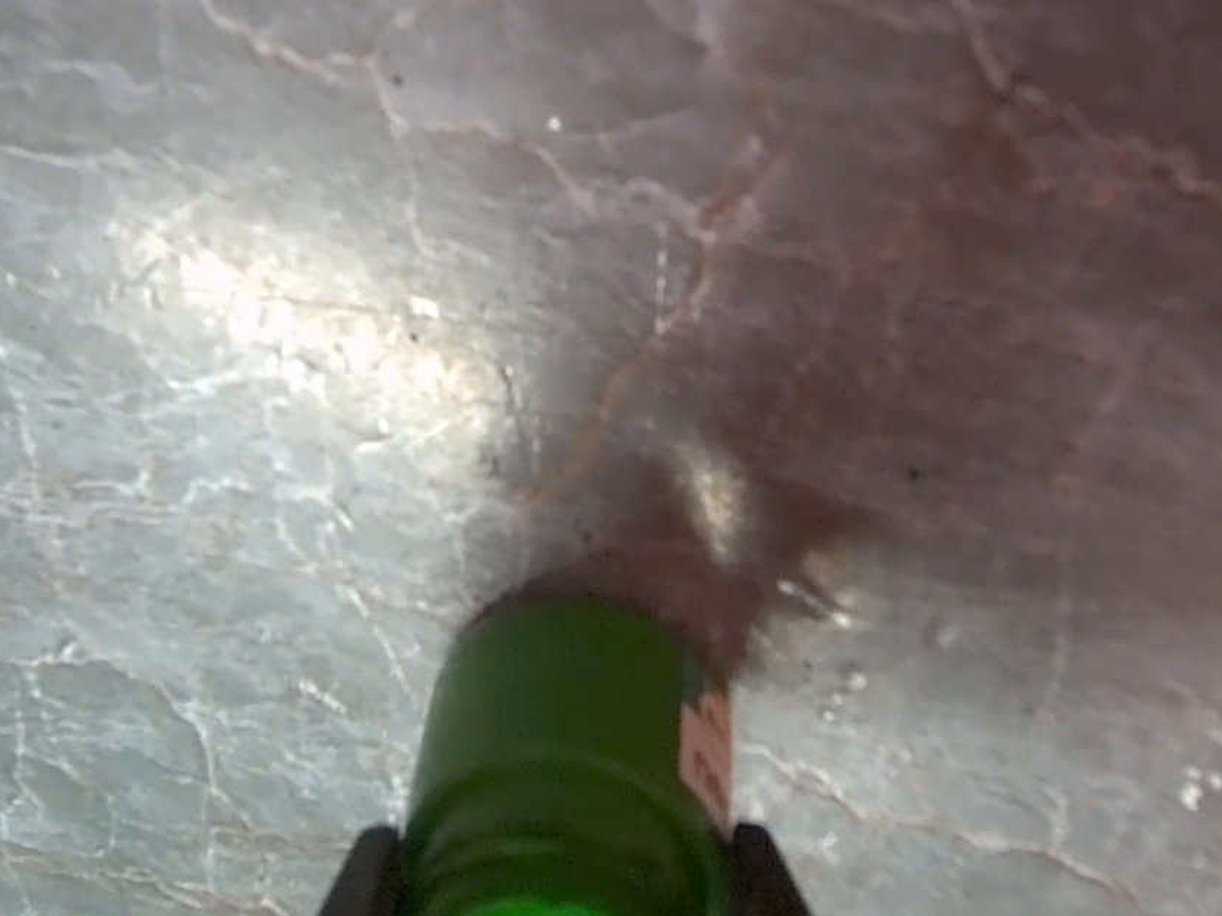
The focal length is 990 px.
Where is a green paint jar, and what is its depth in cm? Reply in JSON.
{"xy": [564, 836], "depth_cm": 8.3}
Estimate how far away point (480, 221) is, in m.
0.089
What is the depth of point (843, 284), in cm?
8.7
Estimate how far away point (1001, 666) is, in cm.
10.2
